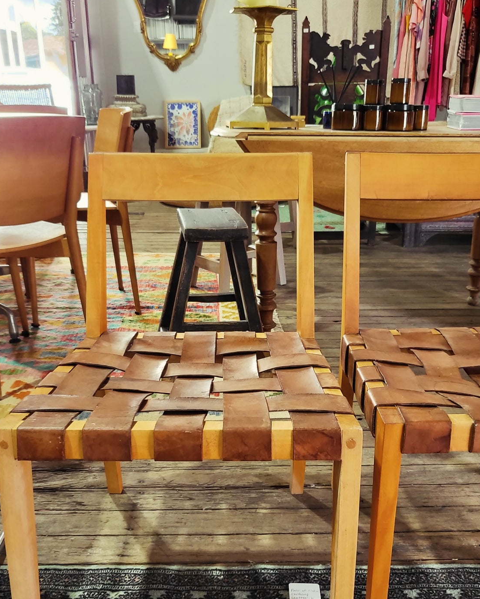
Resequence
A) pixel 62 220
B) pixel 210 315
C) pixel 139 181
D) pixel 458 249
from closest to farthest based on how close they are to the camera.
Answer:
pixel 139 181
pixel 62 220
pixel 210 315
pixel 458 249

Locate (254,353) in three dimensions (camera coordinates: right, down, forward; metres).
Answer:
(0.03, 0.11, 1.09)

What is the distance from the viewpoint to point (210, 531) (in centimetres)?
126

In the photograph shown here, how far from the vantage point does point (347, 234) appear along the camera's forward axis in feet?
3.82

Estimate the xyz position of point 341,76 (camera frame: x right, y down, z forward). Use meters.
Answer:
(0.76, -1.67, 4.23)

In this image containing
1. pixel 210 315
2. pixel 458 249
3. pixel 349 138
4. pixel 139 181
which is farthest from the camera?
pixel 458 249

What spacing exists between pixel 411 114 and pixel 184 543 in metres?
1.41

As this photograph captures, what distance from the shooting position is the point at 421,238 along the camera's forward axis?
12.3 ft

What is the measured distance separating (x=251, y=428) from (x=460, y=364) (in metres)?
0.46

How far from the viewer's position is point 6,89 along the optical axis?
469 centimetres

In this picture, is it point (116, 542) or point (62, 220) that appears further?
point (62, 220)

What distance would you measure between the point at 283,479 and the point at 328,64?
11.0ft

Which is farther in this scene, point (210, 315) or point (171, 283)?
point (210, 315)

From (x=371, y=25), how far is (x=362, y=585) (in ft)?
18.7

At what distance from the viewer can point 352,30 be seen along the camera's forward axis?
5.65 meters

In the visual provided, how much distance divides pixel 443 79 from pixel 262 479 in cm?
425

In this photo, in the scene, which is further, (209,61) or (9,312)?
(209,61)

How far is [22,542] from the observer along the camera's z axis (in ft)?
2.74

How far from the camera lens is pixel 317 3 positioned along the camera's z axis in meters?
5.54

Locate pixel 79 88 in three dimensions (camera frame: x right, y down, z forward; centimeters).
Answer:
(-147, -193, 517)

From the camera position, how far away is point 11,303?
2.73 m

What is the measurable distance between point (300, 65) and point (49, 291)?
12.3ft

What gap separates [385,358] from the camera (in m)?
1.02
